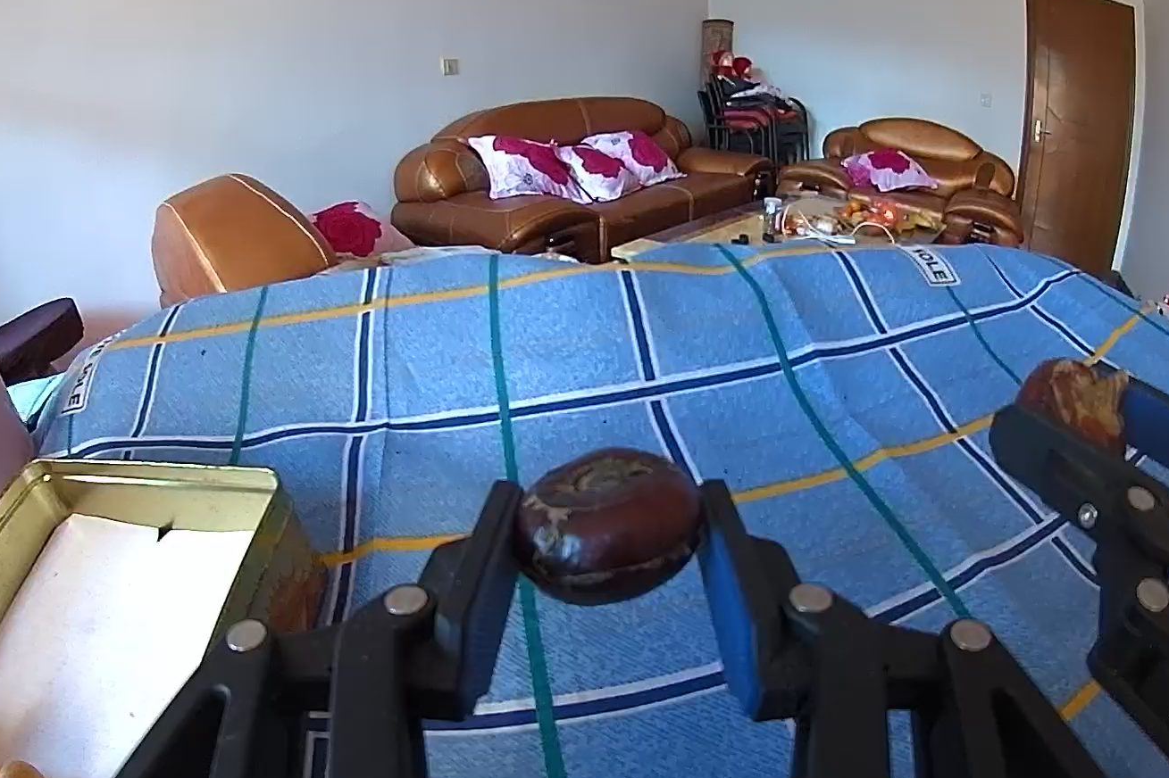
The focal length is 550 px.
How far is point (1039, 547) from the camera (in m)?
0.179
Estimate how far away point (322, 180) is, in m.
2.159
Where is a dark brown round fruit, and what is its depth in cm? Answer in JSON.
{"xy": [606, 527], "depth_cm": 9.6}
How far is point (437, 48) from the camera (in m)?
2.345
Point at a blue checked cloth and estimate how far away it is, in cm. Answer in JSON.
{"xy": [750, 366], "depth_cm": 29.6}
